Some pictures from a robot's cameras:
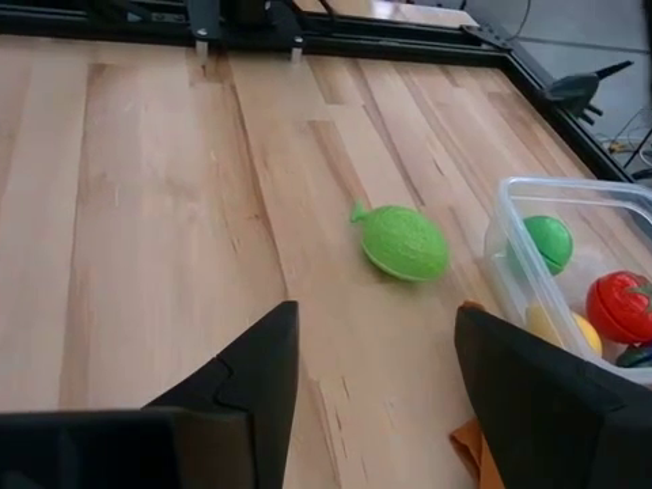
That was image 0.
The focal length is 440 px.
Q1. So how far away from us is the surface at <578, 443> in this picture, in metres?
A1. 0.063 meters

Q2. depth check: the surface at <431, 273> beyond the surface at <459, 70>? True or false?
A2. false

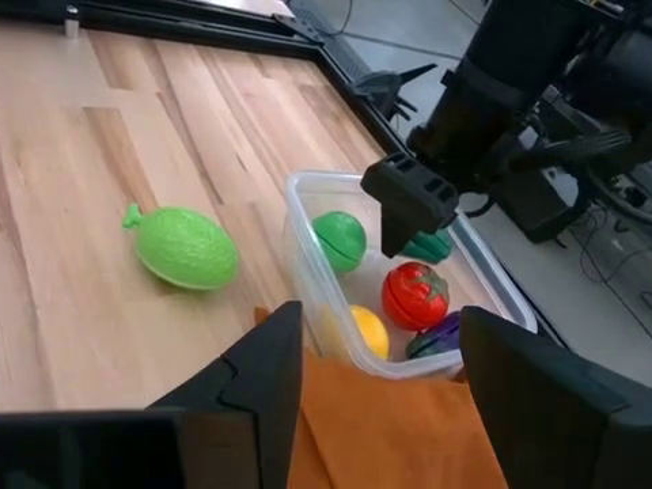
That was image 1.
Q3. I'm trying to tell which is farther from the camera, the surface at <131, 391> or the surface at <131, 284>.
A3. the surface at <131, 284>

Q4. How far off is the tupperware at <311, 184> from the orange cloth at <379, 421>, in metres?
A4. 0.180 meters

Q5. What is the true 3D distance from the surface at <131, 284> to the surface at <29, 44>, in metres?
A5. 0.280 meters

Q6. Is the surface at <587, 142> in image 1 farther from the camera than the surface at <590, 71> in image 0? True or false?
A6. false

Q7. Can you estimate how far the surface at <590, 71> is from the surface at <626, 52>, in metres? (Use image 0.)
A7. 0.675 meters

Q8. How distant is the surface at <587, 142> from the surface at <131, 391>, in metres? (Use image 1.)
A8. 0.301 meters

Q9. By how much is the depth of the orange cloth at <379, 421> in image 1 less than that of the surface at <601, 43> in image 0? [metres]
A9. 3.044 meters

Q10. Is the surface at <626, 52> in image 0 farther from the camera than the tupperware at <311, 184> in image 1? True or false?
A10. true

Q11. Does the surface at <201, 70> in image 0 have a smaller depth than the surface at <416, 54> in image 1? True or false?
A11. true

